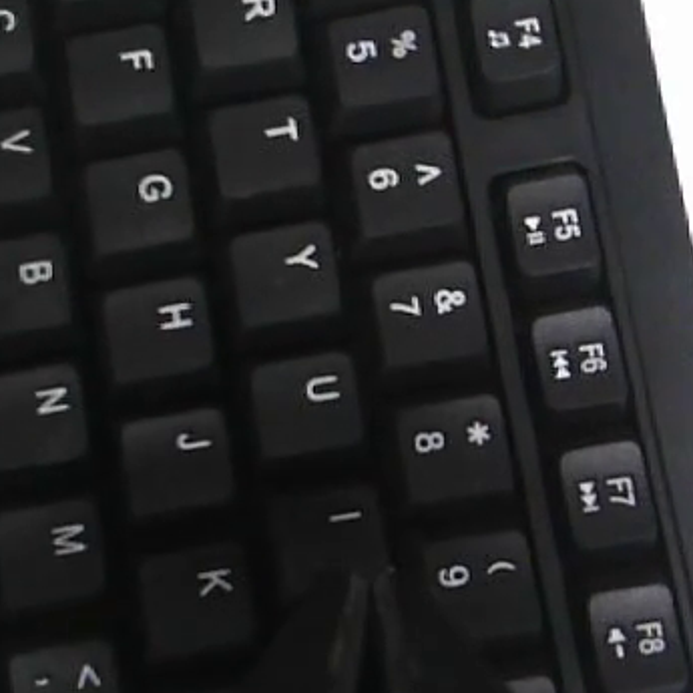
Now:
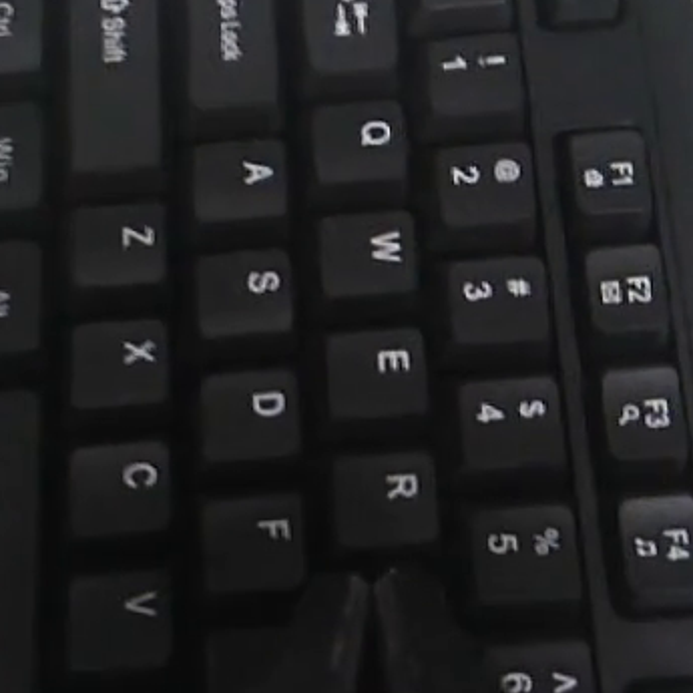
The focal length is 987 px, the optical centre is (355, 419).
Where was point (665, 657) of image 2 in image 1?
[523, 144]
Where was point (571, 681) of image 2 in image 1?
[431, 168]
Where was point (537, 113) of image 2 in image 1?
out of view
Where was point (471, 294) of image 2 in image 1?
out of view
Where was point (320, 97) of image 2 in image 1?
out of view
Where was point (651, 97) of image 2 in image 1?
out of view
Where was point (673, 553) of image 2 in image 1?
[524, 39]
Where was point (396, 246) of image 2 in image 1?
out of view
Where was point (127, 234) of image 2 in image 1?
out of view
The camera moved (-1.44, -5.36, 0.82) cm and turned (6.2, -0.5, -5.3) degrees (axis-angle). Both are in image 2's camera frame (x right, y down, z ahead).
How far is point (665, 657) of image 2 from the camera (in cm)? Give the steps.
Match in image 1: (523, 144)
Lens distortion: small
Without the rotation = (523, 144) rotated by (-6.2, 0.5, 5.3) degrees = (547, 272)
Parallax in y = 272 - 657 = -385 px
Pixels from centre = 272 - 419 = -147 px
Depth = (focal length * move down - pixels from centre * move ahead) / parallax = (987 * (-5.36) - (-147) * 0.82) / (-385) = (-5290.32 - (-120.54)) / (-385) = -5169.78 / (-385) = 13.4 cm
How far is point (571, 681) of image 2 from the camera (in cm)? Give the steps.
Match in image 1: (431, 168)
Lens distortion: small
Without the rotation = (431, 168) rotated by (-6.2, 0.5, 5.3) degrees = (456, 287)
Parallax in y = 287 - 681 = -394 px
Pixels from centre = 287 - 419 = -132 px
Depth = (focal length * move down - pixels from centre * move ahead) / parallax = (987 * (-5.36) - (-132) * 0.82) / (-394) = (-5290.32 - (-108.24)) / (-394) = -5182.08 / (-394) = 13.2 cm
